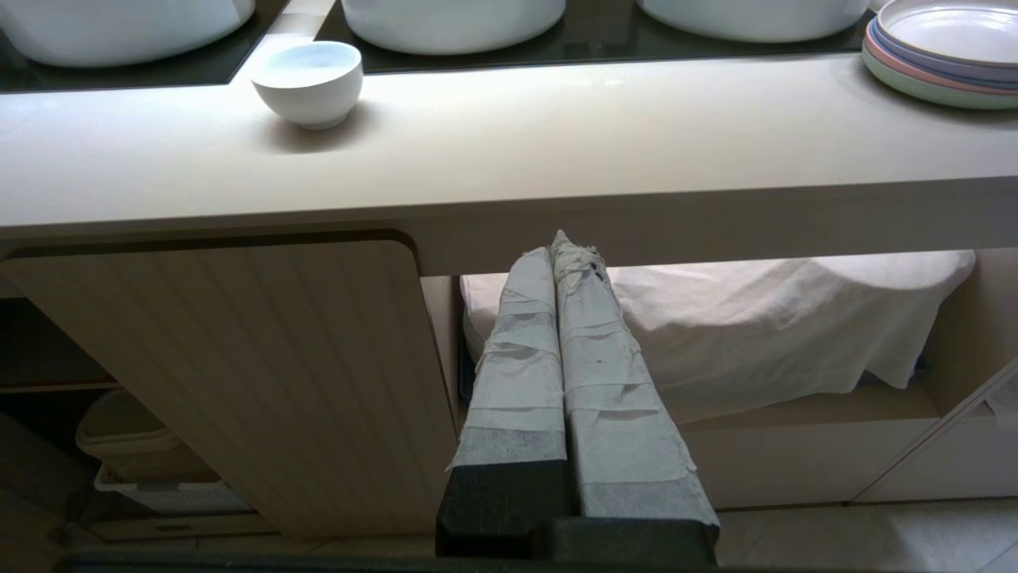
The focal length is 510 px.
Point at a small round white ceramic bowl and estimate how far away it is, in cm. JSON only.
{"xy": [291, 70], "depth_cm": 54.3}
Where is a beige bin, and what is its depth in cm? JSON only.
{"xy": [125, 436], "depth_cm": 87.1}
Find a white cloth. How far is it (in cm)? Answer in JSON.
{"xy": [761, 333], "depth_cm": 74.8}
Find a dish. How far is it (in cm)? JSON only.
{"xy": [924, 90], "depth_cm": 52.2}
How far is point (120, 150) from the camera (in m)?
0.522
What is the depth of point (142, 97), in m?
0.603
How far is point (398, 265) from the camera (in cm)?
49.7
